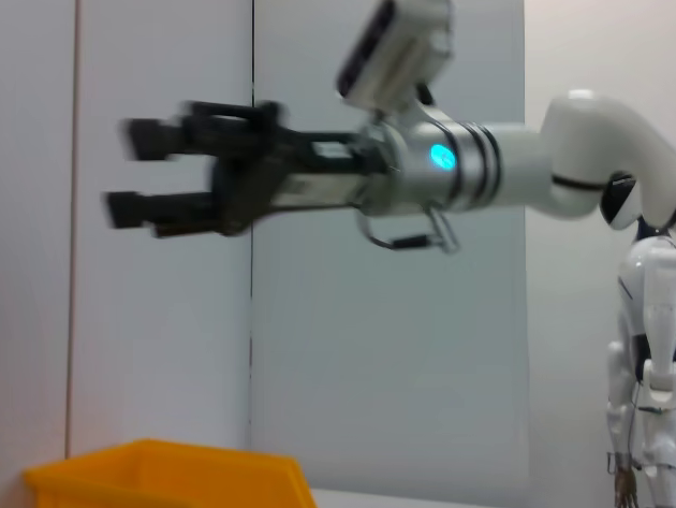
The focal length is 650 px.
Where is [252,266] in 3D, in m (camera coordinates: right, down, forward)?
(-0.129, 0.020, 0.987)

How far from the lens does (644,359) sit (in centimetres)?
198.0

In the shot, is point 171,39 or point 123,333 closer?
point 123,333

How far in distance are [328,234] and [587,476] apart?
2050mm

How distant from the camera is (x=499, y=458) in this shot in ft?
2.89

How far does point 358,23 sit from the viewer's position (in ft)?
3.15

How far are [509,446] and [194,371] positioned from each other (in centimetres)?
42.6

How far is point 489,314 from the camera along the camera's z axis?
0.89 meters

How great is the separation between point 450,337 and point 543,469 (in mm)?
1954

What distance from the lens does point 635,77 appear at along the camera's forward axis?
272.0cm

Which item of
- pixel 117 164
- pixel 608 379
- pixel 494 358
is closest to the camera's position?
pixel 117 164

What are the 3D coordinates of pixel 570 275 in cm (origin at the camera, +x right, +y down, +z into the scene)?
(90.8, 8.4, 258.2)

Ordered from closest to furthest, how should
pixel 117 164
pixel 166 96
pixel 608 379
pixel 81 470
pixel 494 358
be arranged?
pixel 81 470 < pixel 117 164 < pixel 166 96 < pixel 494 358 < pixel 608 379

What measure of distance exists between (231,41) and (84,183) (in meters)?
0.40

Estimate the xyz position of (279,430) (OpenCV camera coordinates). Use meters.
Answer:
(-0.086, 0.260, 0.965)

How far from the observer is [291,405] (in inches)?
37.85

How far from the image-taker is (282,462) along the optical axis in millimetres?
589

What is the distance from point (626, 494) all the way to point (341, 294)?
1.90 meters

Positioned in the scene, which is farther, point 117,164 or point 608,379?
point 608,379

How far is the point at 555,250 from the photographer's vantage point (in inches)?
102.59

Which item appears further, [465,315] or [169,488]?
[465,315]

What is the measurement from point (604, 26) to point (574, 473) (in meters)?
1.82

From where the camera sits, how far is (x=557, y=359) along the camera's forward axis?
8.497 feet
